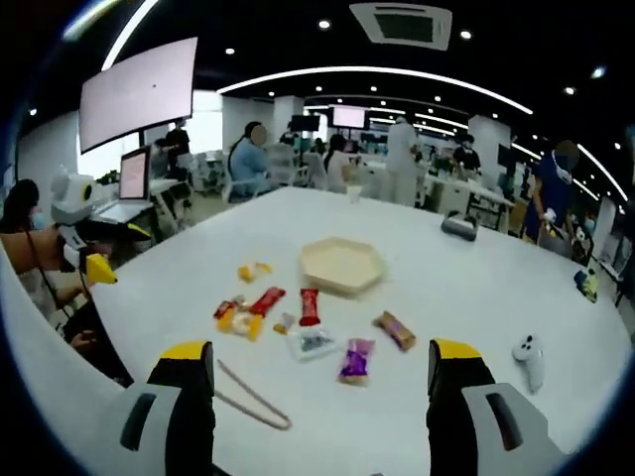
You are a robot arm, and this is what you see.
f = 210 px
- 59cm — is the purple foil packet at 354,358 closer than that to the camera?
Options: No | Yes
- Yes
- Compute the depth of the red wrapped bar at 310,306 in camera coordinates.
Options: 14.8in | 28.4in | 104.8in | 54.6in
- 14.8in
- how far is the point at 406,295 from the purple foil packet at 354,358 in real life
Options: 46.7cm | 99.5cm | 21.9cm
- 21.9cm
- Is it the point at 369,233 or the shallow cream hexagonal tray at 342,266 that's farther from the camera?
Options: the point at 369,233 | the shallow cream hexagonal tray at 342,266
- the point at 369,233
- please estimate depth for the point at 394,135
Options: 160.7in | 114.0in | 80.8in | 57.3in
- 80.8in
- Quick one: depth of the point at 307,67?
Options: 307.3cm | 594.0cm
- 307.3cm
